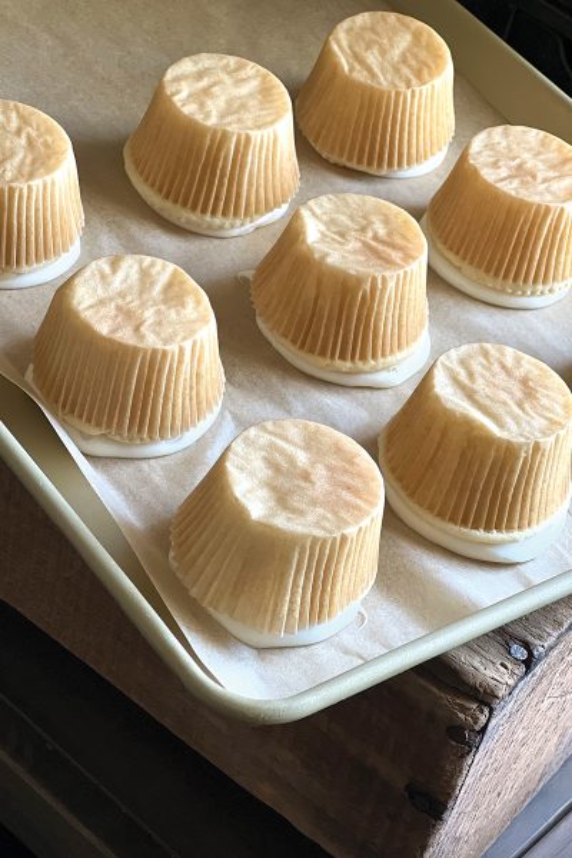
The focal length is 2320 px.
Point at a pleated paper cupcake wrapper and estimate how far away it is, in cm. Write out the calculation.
Position in the image: (268, 564)
Edge pixels: (172, 538), (368, 589)
Apparent span = √((368 - 172)² + (589 - 538)²) = 203 px
Real span ≈ 6.3 cm
Distance = focal length · real span / apparent span = 2320 · 6.3 / 203 = 72.0 cm
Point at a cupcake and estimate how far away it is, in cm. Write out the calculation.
Position in the image: (282, 532)
Edge pixels: (236, 635), (328, 426)
Apparent span = √((328 - 236)² + (635 - 426)²) = 228 px
Real span ≈ 7.1 cm
Distance = focal length · real span / apparent span = 2320 · 7.1 / 228 = 72.2 cm
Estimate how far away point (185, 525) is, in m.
0.74
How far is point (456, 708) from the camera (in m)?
0.71
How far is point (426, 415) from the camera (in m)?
0.78
